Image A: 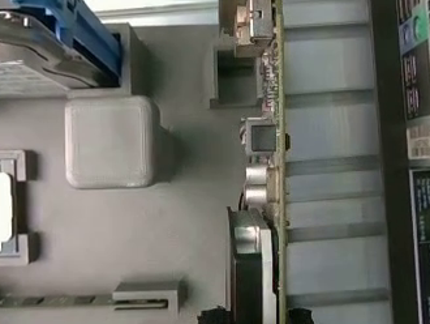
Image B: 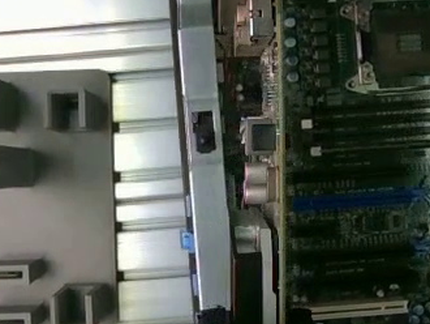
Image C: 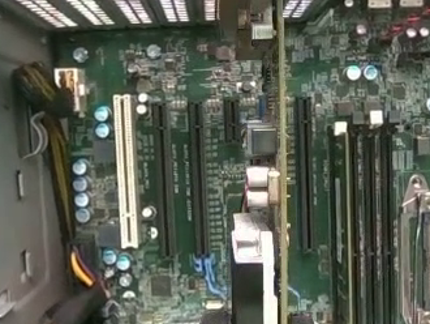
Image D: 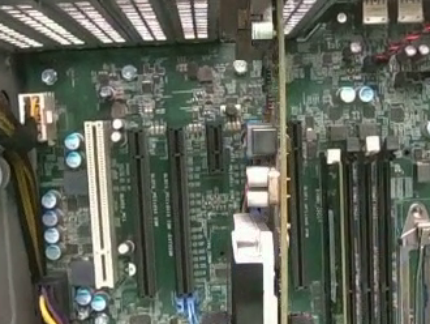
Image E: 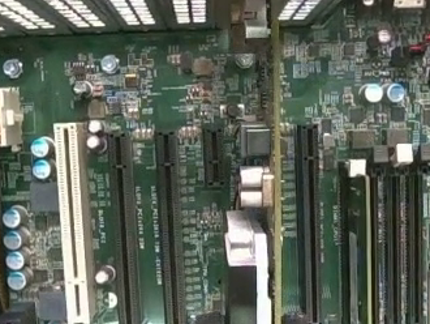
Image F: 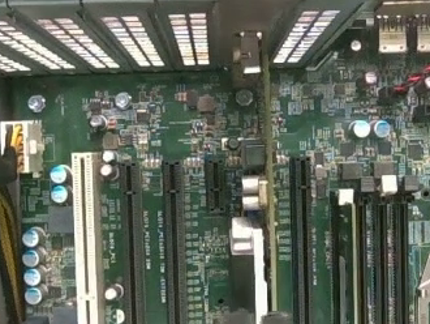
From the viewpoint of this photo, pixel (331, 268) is 0.252 m away.
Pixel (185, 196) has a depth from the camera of 0.252 m.
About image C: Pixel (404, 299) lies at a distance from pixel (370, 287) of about 0.023 m.
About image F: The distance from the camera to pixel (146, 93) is 0.253 m.
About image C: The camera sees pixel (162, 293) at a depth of 0.307 m.
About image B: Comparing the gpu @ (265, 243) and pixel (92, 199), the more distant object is pixel (92, 199).
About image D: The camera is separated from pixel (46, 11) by 0.188 m.
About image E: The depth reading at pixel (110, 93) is 0.229 m.
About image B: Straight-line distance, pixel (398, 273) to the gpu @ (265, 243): 0.285 m.
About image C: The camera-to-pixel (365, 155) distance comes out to 0.299 m.
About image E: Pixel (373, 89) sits 0.225 m from the camera.
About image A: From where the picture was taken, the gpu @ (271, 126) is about 0.154 m away.
